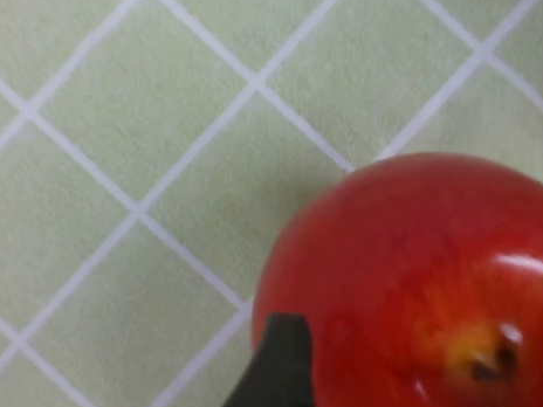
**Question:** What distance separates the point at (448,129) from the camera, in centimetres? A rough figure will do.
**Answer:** Depth: 19 centimetres.

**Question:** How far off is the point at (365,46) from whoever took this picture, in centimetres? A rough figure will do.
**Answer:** Roughly 19 centimetres.

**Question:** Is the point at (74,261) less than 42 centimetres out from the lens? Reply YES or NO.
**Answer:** YES

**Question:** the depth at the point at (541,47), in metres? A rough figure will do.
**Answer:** It's roughly 0.19 metres from the lens.

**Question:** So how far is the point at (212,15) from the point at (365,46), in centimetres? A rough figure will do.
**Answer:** Close to 4 centimetres.

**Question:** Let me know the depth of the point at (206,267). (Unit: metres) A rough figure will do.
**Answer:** Looks like 0.19 metres.

